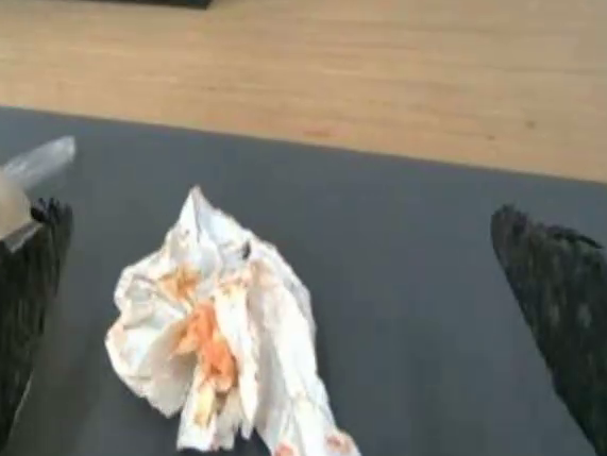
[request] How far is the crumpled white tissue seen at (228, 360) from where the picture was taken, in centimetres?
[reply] 13.5 centimetres
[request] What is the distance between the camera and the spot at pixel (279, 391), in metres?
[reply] 0.135 metres
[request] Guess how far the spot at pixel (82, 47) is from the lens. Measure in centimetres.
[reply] 31.5 centimetres
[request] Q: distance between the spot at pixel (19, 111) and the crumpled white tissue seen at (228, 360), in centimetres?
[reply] 18.8 centimetres
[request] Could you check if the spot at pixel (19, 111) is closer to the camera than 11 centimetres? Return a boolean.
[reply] false
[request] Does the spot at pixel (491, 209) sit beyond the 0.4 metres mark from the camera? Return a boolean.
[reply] false
